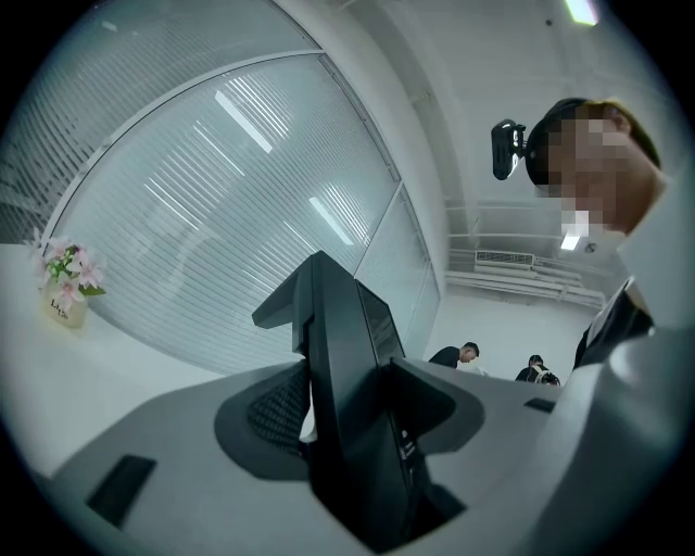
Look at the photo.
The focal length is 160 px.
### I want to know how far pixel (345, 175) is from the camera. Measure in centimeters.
78.1 cm

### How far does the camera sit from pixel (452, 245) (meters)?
2.636 m

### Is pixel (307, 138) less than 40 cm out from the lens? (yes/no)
No

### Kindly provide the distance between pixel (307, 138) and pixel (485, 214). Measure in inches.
99.3 in

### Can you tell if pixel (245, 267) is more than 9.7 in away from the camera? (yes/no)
Yes

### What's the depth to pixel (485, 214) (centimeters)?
185.1 cm

